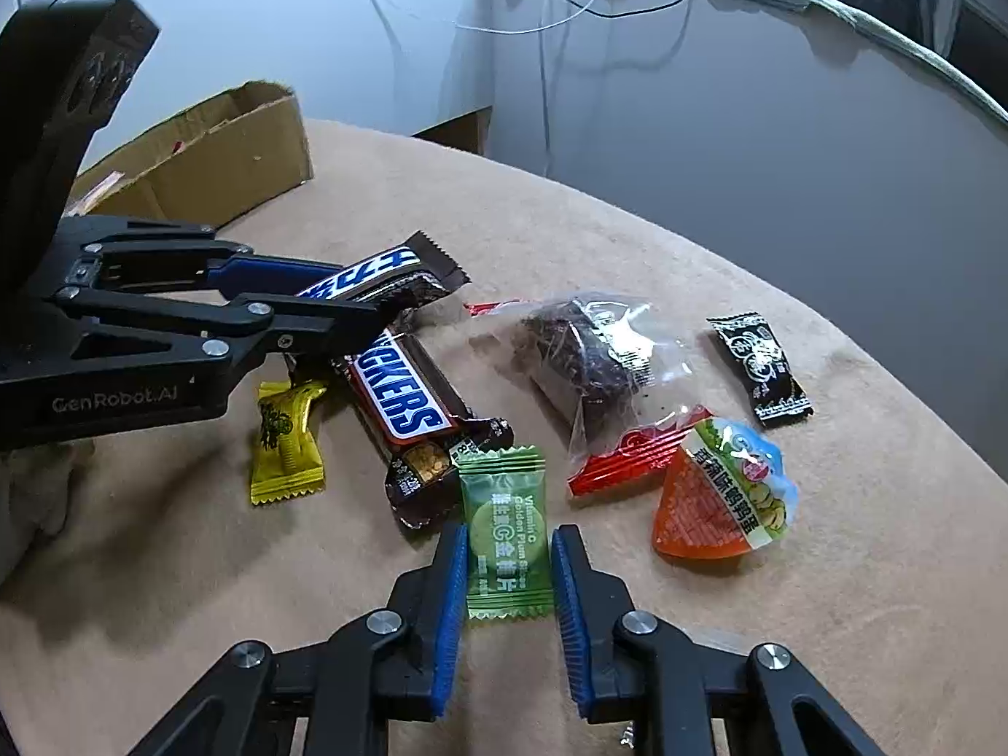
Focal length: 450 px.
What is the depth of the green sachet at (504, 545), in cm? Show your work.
True size ~ 4.6 cm
Opposite edges: (498, 449), (509, 617)
Size in pixels = sqrt((509 - 498)**2 + (617 - 449)**2) = 168 px
Distance from the camera = focal length * true size / size in pixels = 450 * 4.6 / 168 = 12.3 cm
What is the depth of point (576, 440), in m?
0.133
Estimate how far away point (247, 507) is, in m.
0.129
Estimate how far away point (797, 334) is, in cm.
16.8
